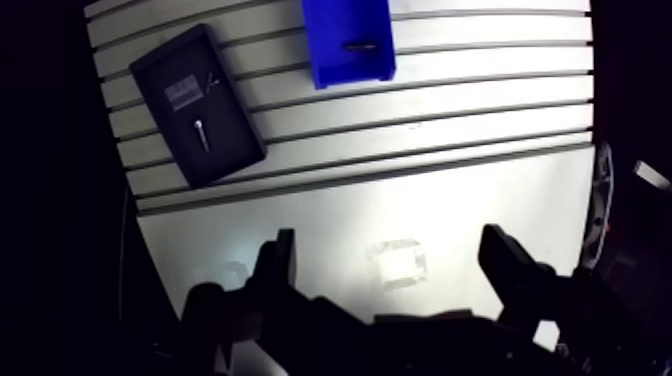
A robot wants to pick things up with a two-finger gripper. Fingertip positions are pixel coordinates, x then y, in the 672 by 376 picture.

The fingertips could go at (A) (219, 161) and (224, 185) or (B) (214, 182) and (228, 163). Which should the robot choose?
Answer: A

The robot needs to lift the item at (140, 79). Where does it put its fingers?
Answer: [[166, 28], [180, 66]]

